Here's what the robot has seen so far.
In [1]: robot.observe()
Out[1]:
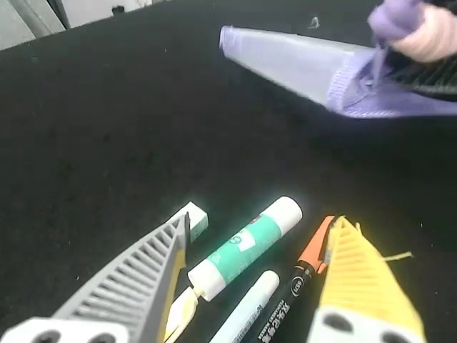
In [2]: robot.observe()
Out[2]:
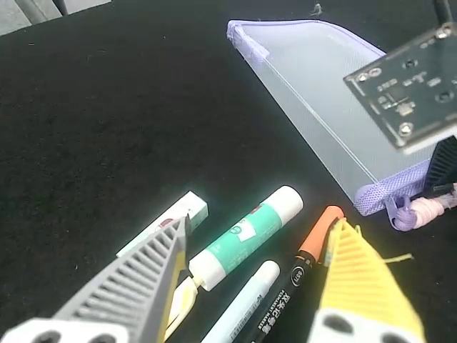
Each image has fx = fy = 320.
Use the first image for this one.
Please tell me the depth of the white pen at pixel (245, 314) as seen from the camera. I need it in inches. About 7.0 inches
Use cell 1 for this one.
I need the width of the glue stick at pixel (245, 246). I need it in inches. About 0.8 inches
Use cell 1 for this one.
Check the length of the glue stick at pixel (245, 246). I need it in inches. About 3.4 inches
